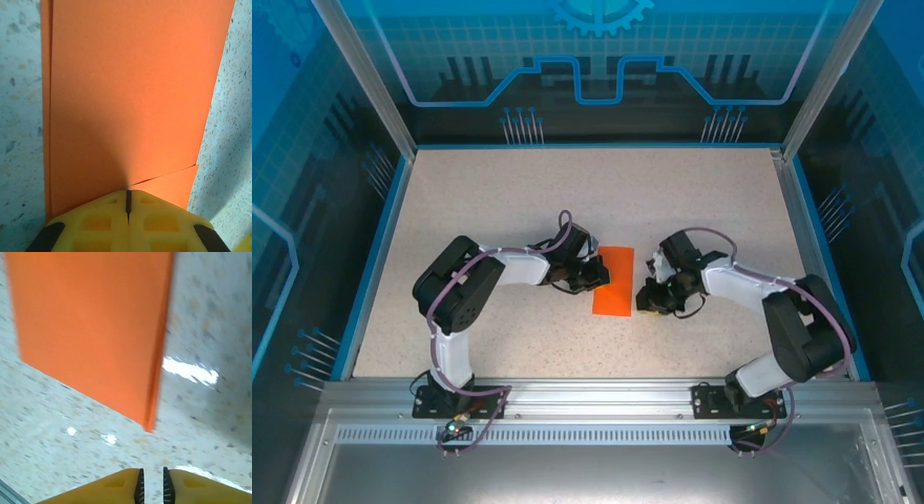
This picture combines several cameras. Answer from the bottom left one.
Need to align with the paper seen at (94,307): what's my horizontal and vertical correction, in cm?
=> Left by 2.4 centimetres and up by 4.6 centimetres
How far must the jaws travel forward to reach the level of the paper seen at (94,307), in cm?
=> 4.8 centimetres
